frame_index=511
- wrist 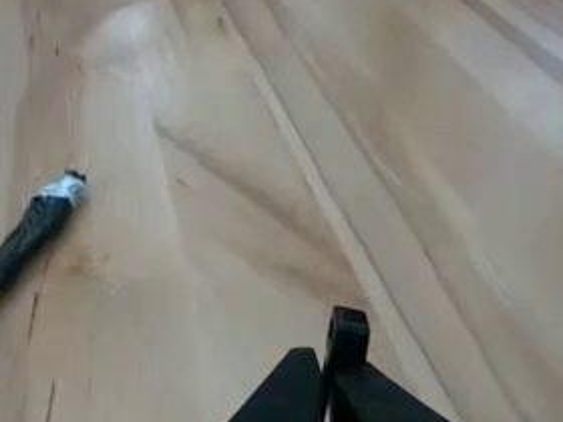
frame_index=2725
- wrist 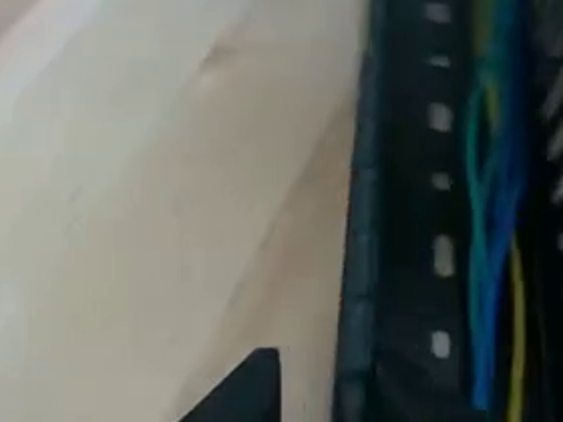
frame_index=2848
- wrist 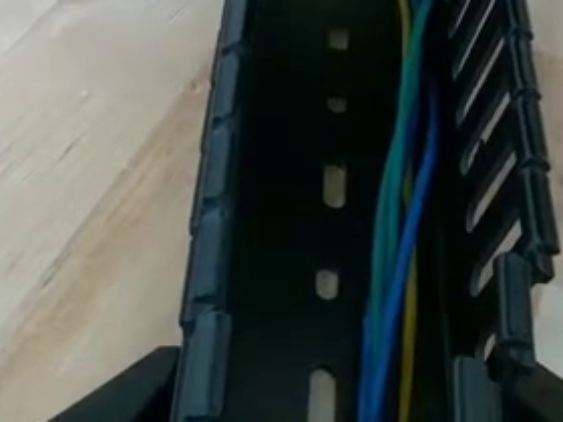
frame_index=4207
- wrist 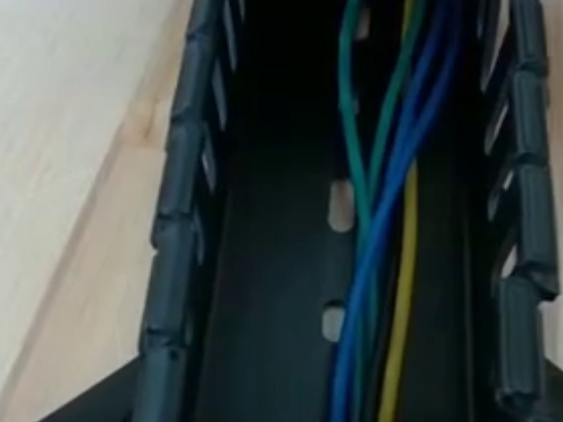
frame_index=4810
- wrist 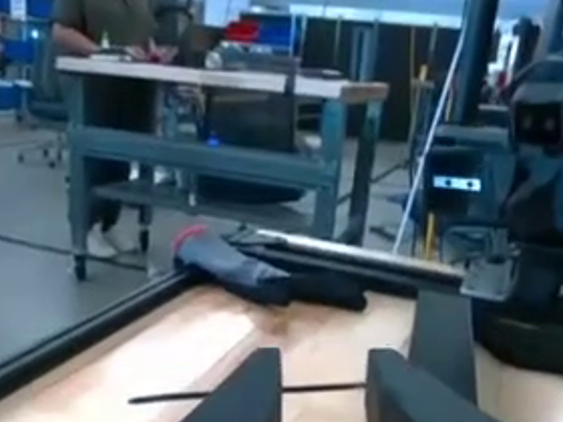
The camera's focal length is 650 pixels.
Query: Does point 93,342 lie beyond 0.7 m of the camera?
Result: Nope
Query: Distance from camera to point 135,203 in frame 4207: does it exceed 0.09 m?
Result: Yep
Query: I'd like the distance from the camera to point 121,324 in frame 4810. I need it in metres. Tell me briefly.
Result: Approximately 0.539 m.
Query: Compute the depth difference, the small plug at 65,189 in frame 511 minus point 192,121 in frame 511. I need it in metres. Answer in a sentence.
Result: Depth difference is -0.043 m.
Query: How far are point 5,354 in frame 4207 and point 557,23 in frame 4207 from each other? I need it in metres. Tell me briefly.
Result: Roughly 0.136 m in a straight line.
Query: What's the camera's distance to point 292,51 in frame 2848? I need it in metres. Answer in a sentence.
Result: I'd say 0.157 m.
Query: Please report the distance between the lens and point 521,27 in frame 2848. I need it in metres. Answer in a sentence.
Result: That's 0.126 m.
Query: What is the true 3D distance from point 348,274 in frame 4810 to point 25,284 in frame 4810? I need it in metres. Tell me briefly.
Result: About 2.152 m.
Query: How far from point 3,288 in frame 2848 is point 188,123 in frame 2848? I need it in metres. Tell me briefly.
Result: ~0.054 m
